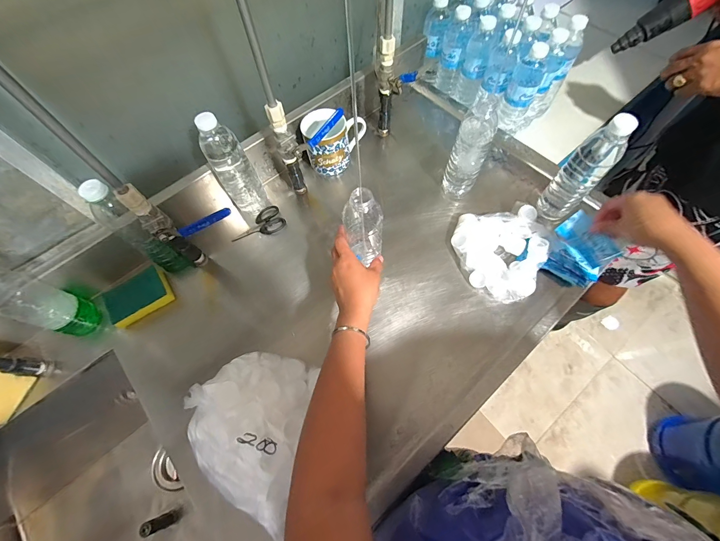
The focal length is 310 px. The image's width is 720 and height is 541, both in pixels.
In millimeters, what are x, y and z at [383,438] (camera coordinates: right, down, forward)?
(35, 256, 476)

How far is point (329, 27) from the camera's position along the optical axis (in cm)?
64.2

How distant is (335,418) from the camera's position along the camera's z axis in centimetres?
33.6

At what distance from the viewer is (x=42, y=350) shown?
55.5 centimetres

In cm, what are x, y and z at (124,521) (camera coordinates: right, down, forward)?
(-61.0, 65.0, 80.9)

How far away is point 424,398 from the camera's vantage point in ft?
1.636

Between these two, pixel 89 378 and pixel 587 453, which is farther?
pixel 587 453

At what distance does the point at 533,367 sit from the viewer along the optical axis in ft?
4.390

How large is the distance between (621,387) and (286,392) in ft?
4.929

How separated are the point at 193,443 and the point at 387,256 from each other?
0.420m

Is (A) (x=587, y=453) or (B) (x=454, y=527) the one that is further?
(A) (x=587, y=453)

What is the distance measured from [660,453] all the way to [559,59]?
1.428 meters

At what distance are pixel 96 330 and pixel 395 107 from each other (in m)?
0.792

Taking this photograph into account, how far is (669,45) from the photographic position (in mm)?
960

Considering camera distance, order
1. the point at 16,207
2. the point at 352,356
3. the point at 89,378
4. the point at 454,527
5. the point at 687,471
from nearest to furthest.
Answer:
1. the point at 454,527
2. the point at 352,356
3. the point at 16,207
4. the point at 89,378
5. the point at 687,471

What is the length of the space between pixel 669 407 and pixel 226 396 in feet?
5.551

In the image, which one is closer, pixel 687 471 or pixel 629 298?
pixel 687 471

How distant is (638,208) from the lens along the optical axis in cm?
41.7

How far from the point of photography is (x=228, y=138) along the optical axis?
509mm

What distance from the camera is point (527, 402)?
4.220 feet

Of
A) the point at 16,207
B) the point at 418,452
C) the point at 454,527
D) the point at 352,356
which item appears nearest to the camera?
the point at 454,527

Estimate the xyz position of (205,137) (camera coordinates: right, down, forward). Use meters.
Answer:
(-0.247, -0.211, 0.499)

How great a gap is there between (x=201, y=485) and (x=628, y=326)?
1673 mm
